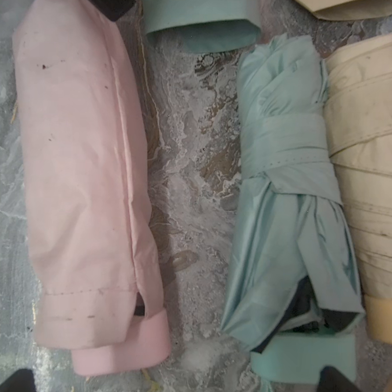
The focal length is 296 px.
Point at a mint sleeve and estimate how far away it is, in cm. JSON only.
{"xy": [197, 4], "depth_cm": 16.3}
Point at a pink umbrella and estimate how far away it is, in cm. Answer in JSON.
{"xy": [128, 346], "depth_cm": 14.7}
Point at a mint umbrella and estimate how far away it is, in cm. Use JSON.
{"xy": [287, 214], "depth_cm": 14.5}
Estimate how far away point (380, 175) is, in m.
0.155
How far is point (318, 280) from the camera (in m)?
0.129
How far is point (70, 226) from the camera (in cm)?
13.7
